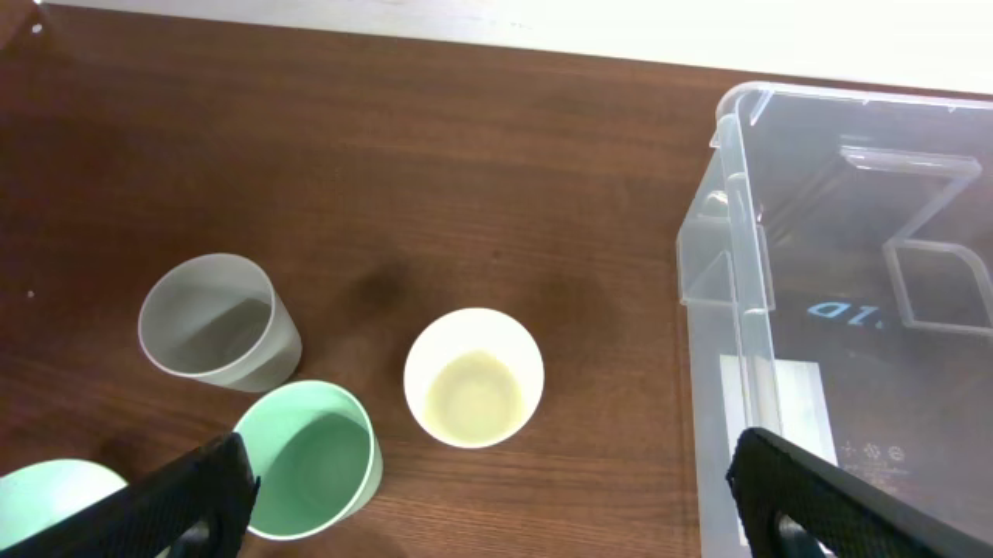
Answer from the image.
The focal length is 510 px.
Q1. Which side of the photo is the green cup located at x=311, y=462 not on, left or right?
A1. right

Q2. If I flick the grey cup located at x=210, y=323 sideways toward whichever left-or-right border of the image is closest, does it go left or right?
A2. left

